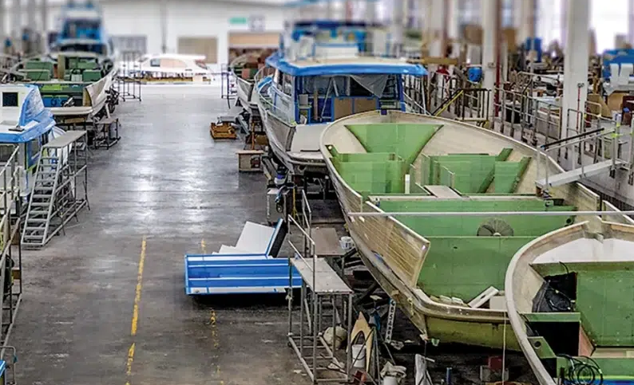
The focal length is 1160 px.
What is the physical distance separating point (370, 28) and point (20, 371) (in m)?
37.5

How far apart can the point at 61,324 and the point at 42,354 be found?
1.34 meters

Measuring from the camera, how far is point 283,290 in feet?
56.8

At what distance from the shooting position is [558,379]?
10.8 meters

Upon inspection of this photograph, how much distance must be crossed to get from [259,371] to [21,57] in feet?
114

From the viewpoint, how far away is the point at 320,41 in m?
43.2

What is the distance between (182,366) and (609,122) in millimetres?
11242

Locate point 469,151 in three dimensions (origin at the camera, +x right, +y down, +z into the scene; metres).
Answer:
(2.63, -0.70, 19.95)

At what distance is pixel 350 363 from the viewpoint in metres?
13.9

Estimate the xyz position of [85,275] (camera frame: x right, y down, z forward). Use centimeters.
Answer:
(-379, 136, 1895)

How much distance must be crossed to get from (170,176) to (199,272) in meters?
11.1

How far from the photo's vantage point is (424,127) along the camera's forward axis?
20.8 meters

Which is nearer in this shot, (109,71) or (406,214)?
(406,214)

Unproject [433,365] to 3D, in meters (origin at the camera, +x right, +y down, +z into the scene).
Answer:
(1.45, 2.17, 14.46)

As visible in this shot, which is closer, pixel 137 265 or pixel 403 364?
pixel 403 364

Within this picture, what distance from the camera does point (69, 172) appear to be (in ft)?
80.5

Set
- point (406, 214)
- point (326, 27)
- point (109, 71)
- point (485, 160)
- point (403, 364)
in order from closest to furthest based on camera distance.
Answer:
point (406, 214), point (403, 364), point (485, 160), point (109, 71), point (326, 27)

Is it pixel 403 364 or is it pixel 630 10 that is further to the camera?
pixel 630 10

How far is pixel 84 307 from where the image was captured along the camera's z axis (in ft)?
56.0

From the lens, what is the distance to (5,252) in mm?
15487

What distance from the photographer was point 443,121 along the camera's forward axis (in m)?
20.7

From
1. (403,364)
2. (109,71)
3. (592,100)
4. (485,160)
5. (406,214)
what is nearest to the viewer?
(406,214)

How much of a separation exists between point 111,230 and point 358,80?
5816mm
